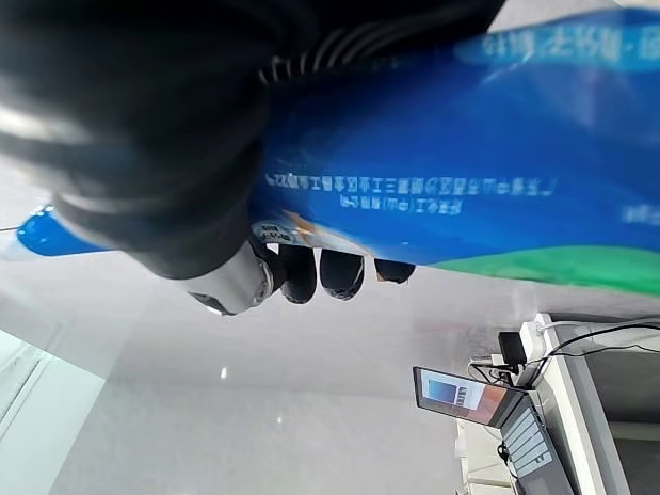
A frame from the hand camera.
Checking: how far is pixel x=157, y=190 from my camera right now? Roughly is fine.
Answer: 6 centimeters.
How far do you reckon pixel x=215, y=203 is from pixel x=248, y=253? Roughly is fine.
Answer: 2 centimeters.
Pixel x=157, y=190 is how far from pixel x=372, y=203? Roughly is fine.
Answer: 4 centimeters.
